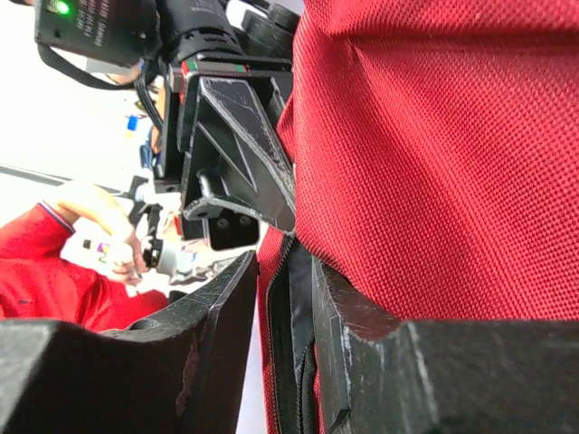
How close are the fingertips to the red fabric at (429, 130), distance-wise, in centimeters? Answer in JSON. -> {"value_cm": 7.5}
